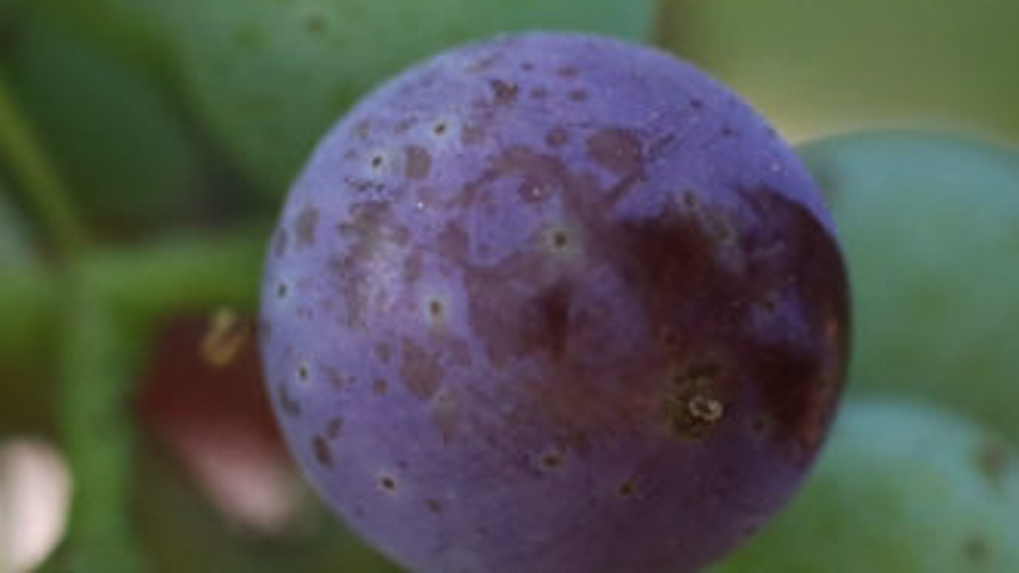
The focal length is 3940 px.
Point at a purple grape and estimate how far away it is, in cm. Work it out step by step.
Location: (552, 318)
Edges: (263, 294), (841, 349)
Span in pixels = sqrt((841 - 263)^2 + (349 - 294)^2) = 581 px
Physical span ≈ 1.2 cm
Depth = focal length * physical span / span in pixels = 3940 * 1.2 / 581 = 8.1 cm
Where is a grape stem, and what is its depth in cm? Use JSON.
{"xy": [100, 272], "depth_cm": 10.2}
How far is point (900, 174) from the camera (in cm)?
10.7
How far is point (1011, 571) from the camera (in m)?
0.10
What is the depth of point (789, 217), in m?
0.09
